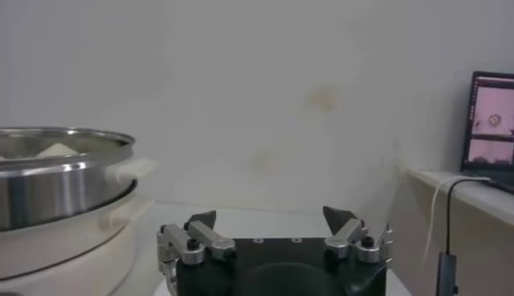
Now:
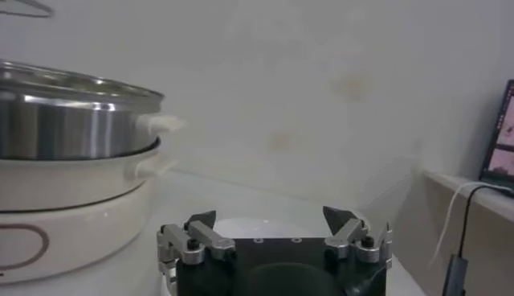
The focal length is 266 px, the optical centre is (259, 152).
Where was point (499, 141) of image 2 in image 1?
[473, 132]
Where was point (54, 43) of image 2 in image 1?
[34, 95]
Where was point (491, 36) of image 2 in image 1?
[448, 34]
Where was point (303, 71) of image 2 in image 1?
[276, 91]
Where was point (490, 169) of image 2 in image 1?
[470, 160]
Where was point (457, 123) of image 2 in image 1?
[431, 119]
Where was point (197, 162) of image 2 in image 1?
[185, 191]
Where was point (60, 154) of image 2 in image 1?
[34, 218]
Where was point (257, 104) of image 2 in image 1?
[235, 128]
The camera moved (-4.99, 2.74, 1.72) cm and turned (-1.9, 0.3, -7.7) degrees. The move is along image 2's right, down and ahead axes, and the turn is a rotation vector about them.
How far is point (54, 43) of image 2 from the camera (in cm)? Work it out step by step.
Same point in image 1: (34, 95)
Lens distortion: small
Corrected for the turn = (34, 95) rotated by (1.9, -0.3, 7.7) degrees = (40, 55)
Parallax in x = 40 - 54 = -14 px
Pixels from centre = 40 - 259 = -219 px
Depth = (focal length * move right - pixels from centre * move ahead) / parallax = (266 * (-4.99) - (-219) * 1.72) / (-14) = (-1327.34 - (-376.68)) / (-14) = -950.66 / (-14) = 67.9 cm
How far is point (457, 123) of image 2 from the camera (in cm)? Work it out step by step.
Same point in image 1: (431, 119)
Lens distortion: small
Corrected for the turn = (431, 119) rotated by (1.9, -0.3, 7.7) degrees = (433, 133)
Parallax in x = 433 - 457 = -24 px
Pixels from centre = 433 - 259 = 174 px
Depth = (focal length * move right - pixels from centre * move ahead) / parallax = (266 * (-4.99) - 174 * 1.72) / (-24) = (-1327.34 - 299.28) / (-24) = -1626.62 / (-24) = 67.8 cm
